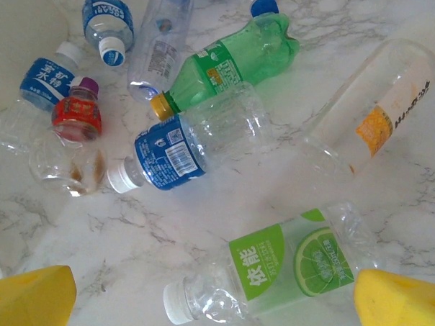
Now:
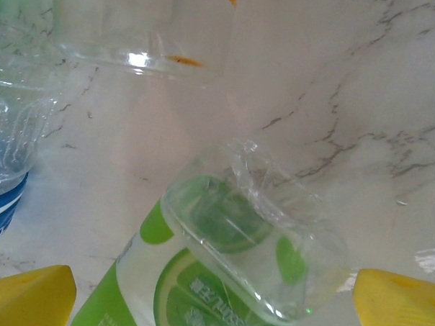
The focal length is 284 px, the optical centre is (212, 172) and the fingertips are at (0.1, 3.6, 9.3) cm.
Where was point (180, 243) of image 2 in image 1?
[326, 224]
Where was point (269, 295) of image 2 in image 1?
[356, 259]
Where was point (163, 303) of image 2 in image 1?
[304, 245]
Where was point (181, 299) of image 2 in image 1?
[315, 245]
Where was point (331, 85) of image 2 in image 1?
[388, 212]
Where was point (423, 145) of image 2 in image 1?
[419, 256]
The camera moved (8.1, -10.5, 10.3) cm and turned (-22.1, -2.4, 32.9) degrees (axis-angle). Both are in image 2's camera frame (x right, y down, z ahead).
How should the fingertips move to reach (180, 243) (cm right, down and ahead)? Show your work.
Match in image 1: (326, 224)
Lens distortion: small
Corrected for the turn = (326, 224) rotated by (22.1, 2.4, -32.9) degrees = (324, 39)
Shift in y = 39 - 243 = -204 px
Pixels from centre = 39 - 172 = -133 px
Depth = (focal length * move down - pixels from centre * move ahead) / shift = (284 * (-10.5) - (-133) * 10.3) / (-204) = (-2982 - (-1369.9)) / (-204) = -1612.1 / (-204) = 7.9 cm
Right of the camera = (x - centre x) * depth / focal length = (180 - 212) * 7.9 / 284 = -0.9 cm
Down from the camera = (y - centre y) * depth / focal length = (243 - 172) * 7.9 / 284 = 2.0 cm
From the fingertips = (right, down, depth) - fingertips = (-0.9, 2.0, 7.9) - (0.1, 3.6, 9.3) = (-1.0, -1.6, -1.4) cm
Between the fingers? no
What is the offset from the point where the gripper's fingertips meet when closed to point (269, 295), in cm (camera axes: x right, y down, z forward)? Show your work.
Match in image 1: (356, 259)
Lens distortion: small
Corrected for the turn = (356, 259) rotated by (22.1, 2.4, -32.9) degrees = (367, 55)
Shift in y = 55 - 295 = -240 px
Pixels from centre = 55 - 172 = -117 px
Depth = (focal length * move down - pixels from centre * move ahead) / shift = (284 * (-10.5) - (-117) * 10.3) / (-240) = (-2982 - (-1205.1)) / (-240) = -1776.9 / (-240) = 7.4 cm
Right of the camera = (x - centre x) * depth / focal length = (269 - 212) * 7.4 / 284 = 1.5 cm
Down from the camera = (y - centre y) * depth / focal length = (295 - 172) * 7.4 / 284 = 3.2 cm
From the fingertips = (right, down, depth) - fingertips = (1.5, 3.2, 7.4) - (0.1, 3.6, 9.3) = (1.4, -0.4, -1.9) cm
Between the fingers? maybe
